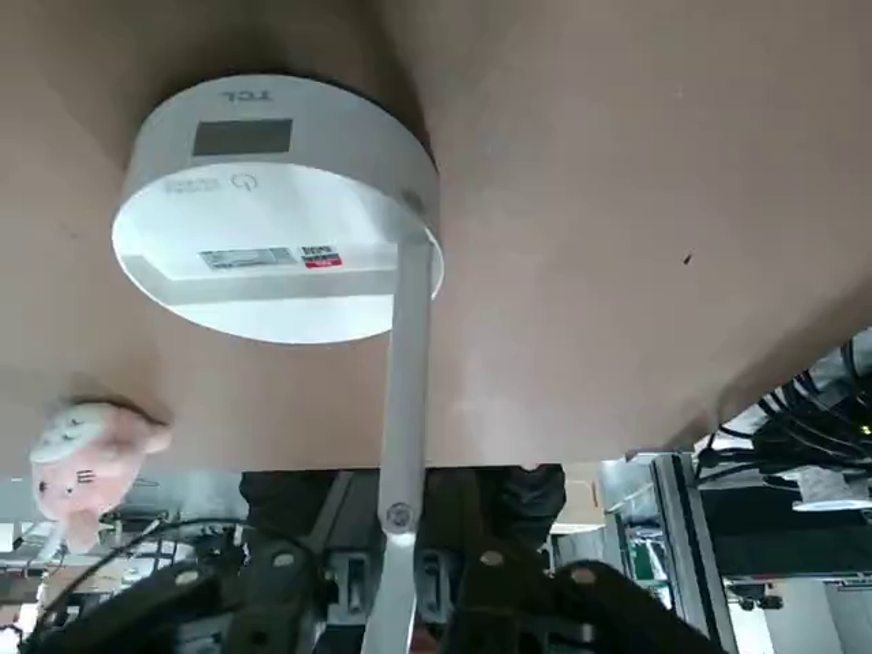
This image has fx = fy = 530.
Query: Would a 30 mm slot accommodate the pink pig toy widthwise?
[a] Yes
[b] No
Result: [b] No
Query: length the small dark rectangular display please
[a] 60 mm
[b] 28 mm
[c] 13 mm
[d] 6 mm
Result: [b] 28 mm
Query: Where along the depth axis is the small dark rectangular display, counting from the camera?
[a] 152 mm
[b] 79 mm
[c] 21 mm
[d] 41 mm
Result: [a] 152 mm
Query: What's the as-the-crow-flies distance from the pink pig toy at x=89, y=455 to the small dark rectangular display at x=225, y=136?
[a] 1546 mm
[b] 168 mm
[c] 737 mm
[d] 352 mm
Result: [d] 352 mm
